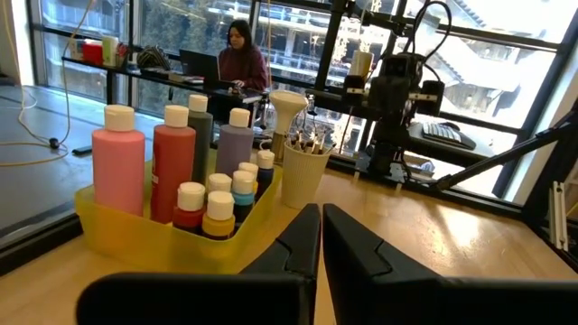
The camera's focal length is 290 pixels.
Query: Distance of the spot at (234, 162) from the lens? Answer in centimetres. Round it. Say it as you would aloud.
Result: forty-two centimetres
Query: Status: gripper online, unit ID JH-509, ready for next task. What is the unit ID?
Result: The unit ID is JH-509.
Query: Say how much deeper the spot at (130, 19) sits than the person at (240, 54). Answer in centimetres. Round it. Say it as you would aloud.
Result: one hundred fourteen centimetres
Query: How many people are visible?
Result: Just one person.
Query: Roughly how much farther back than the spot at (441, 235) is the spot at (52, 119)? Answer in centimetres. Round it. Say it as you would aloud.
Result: two hundred sixty-one centimetres
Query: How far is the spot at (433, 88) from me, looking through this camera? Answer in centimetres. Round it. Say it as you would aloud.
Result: fifty-three centimetres
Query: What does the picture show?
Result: A black gripper points toward a wooden table holding a yellow bin of paint bottles and a cup of brushes, with a person at a laptop by large windows behind.
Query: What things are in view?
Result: I can see paint bottles in a yellow bin, a cup of brushes, a wooden table, black robotic equipment, a laptop, a person and large windows.
